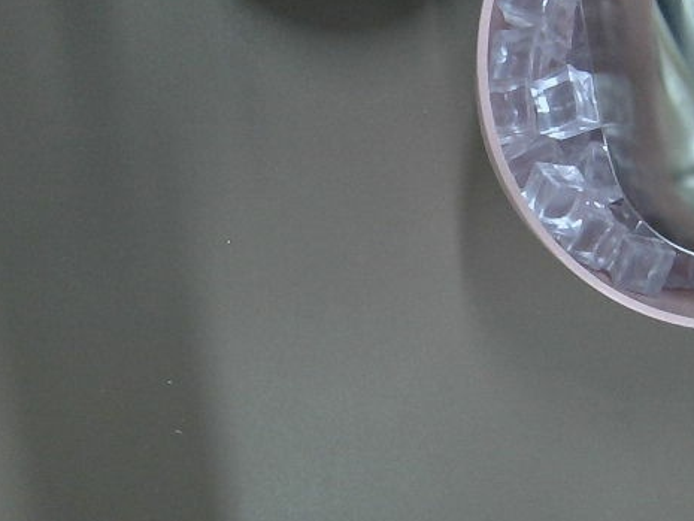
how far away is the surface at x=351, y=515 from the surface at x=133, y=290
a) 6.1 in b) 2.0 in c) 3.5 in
a)

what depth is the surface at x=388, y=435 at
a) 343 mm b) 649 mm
a)

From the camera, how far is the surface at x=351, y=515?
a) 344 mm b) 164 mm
a)

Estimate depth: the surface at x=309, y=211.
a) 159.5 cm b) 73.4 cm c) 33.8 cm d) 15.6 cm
c)

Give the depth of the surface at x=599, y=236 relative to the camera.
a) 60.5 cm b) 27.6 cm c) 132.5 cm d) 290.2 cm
b)

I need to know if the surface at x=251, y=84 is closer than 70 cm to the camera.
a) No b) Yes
b)

